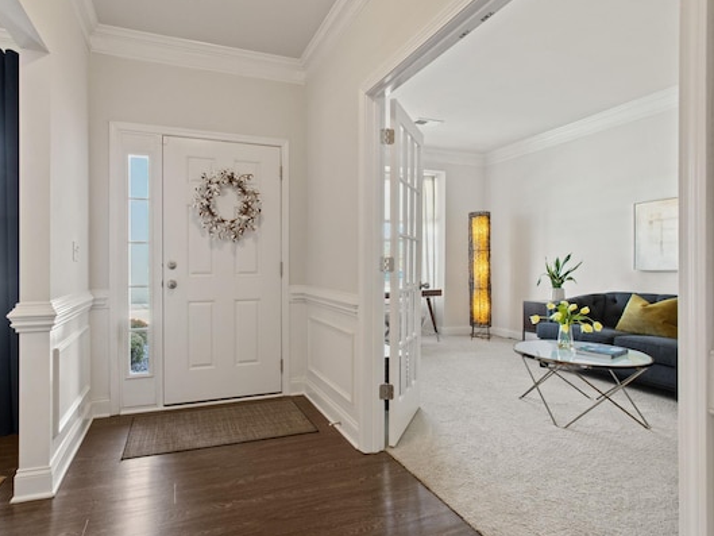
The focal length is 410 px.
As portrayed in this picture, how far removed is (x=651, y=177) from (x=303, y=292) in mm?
3996

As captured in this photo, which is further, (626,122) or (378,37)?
(626,122)

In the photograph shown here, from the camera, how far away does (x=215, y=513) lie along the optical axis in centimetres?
185

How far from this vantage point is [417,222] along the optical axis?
10.1 ft

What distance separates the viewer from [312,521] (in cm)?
182

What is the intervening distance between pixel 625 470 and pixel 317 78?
3326mm

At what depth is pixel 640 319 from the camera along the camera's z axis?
4.16 metres

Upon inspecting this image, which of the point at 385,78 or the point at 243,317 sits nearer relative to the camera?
the point at 385,78

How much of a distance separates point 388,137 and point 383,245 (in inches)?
25.7

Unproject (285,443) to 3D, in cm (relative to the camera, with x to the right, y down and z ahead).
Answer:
(-46, 111, 260)

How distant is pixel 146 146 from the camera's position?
3.09 metres

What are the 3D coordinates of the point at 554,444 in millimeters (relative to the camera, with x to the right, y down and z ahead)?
(1215, 1100, 2667)

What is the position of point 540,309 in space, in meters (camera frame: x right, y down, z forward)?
(2.33, 0.54, 5.48)

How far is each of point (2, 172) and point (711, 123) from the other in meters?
3.39

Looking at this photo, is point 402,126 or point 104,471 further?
point 402,126

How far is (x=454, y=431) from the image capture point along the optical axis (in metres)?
2.84

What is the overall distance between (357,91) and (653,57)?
2.78 m

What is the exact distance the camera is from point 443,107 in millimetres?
4772

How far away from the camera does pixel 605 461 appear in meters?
2.48

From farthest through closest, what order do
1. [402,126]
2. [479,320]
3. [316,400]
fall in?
[479,320]
[316,400]
[402,126]

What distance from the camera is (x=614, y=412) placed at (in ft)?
10.7

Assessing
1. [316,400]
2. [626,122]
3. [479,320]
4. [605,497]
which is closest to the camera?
[605,497]

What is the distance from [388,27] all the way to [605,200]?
4021 mm
